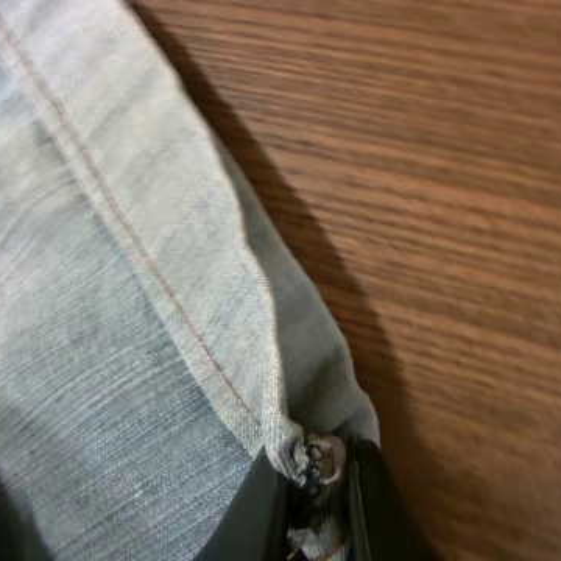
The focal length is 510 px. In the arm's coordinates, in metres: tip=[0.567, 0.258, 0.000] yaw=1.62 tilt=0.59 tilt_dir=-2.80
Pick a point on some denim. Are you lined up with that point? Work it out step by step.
Denim: at (91, 342)
Going straight down, the gripper lands at: (335, 454)
Error right in the image ≈ -0.058 m
Error up in the image ≈ 0.022 m
Image right, in the arm's axes = (cos(yaw), sin(yaw)) = (cos(1.62), sin(1.62)) = (-0.049, 0.999)
Image up, in the arm's axes = (-sin(yaw), cos(yaw)) = (-0.999, -0.049)
Move = error right × image right + error up × image up = -0.058 × (-0.049, 0.999) + 0.022 × (-0.999, -0.049) = (-0.019, -0.059) m
New position = tip + move = (0.567, 0.258) + (-0.019, -0.059) = (0.548, 0.199) m
Length of the move = √((-0.019)² + (-0.059)²) = 0.062 m
Lined up (within 0.02 m)? 0.062 ≥ 0.02, so no
